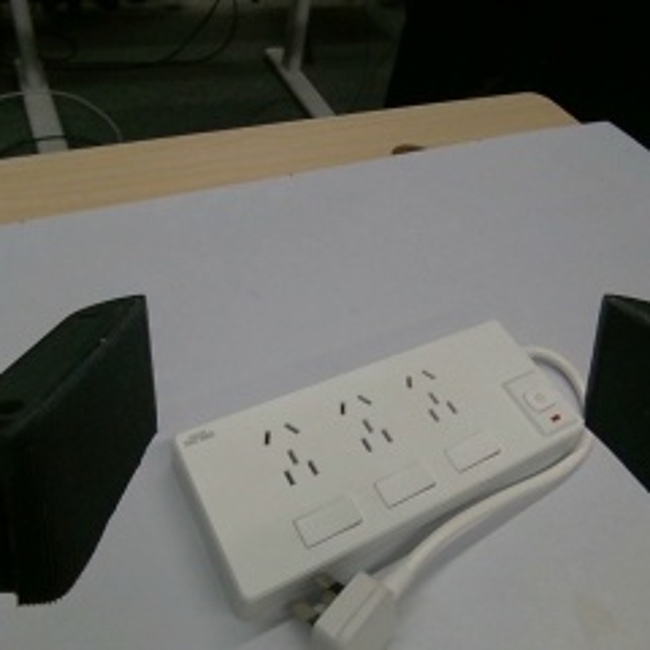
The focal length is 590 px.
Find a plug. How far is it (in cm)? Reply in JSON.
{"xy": [350, 616], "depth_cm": 23.5}
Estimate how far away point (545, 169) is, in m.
0.549
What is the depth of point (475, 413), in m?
0.321
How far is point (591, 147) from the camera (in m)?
0.592
